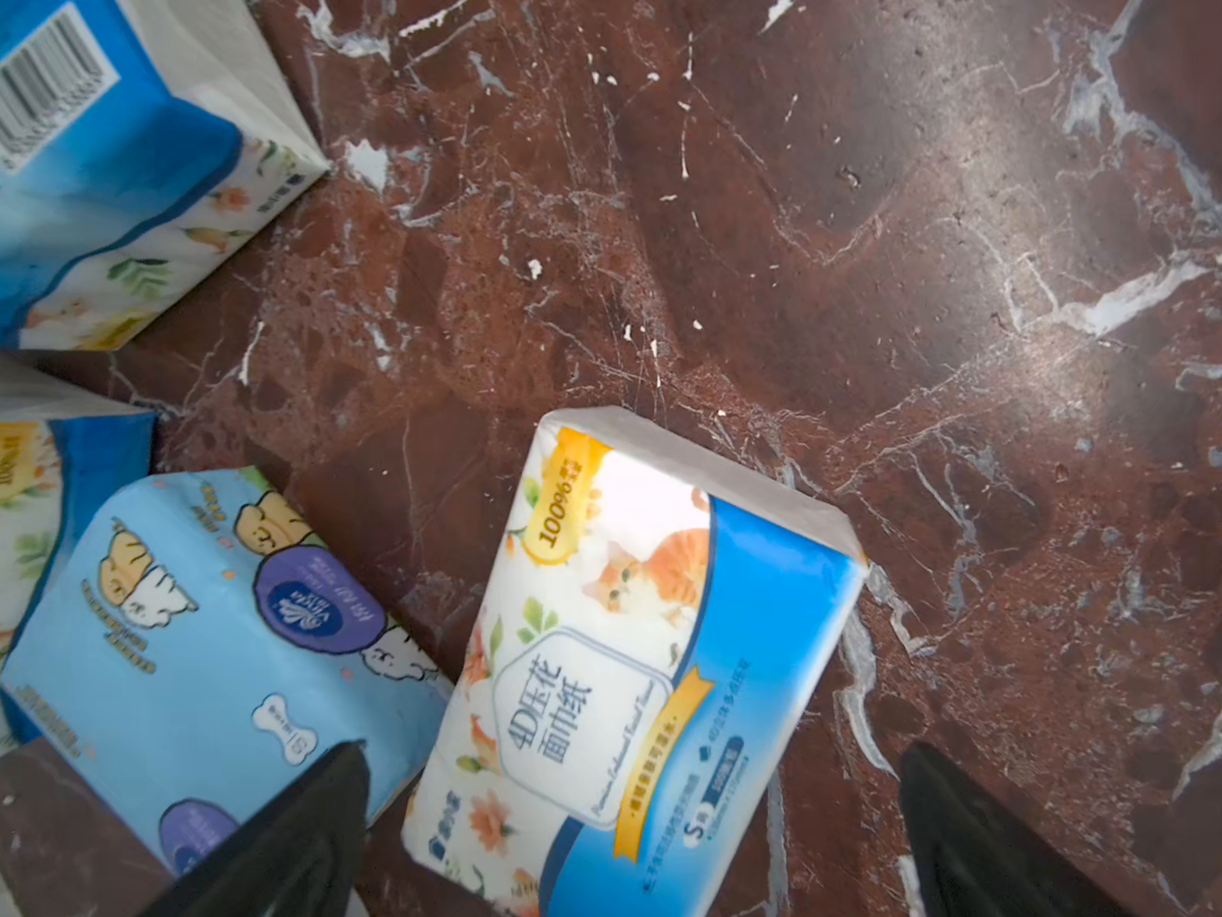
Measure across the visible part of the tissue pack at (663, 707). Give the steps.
True size ≈ 8.5 cm
Opposite edges: (476, 620), (777, 760)
Size in the image = √((777 − 476)² + (760 − 620)²) = 332 px
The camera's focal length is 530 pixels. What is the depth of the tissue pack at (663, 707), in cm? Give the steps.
Depth = focal length × true size ÷ size in the image = 530 × 8.5 ÷ 332 = 13.6 cm
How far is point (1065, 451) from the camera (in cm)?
17.2
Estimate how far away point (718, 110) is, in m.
0.18
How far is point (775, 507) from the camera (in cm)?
14.1
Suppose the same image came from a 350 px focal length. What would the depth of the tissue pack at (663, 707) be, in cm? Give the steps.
Depth = focal length × true size ÷ size in the image = 350 × 8.5 ÷ 332 = 9.0 cm
